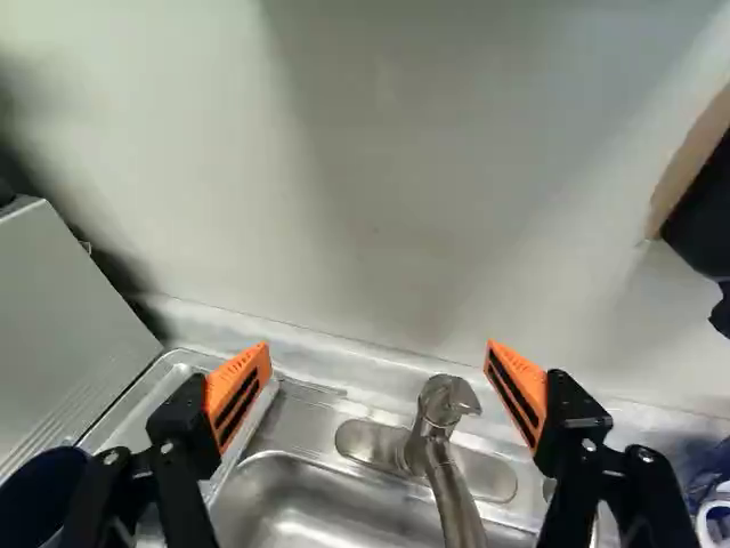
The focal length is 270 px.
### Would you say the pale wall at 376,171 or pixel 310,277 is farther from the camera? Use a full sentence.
Seen from the camera, of the pale wall at 376,171 and pixel 310,277 the further one is pixel 310,277.

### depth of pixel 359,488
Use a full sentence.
Looking through the camera, pixel 359,488 is about 0.395 m away.

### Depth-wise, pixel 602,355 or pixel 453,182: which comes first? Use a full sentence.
The nearer to the camera, of pixel 602,355 and pixel 453,182, is pixel 453,182.

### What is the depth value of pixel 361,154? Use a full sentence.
The image puts pixel 361,154 at a depth of 0.251 m.

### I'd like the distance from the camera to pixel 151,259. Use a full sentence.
Relative to the camera, pixel 151,259 sits at a depth of 0.440 m.

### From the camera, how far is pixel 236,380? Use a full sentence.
The depth of pixel 236,380 is 0.139 m.

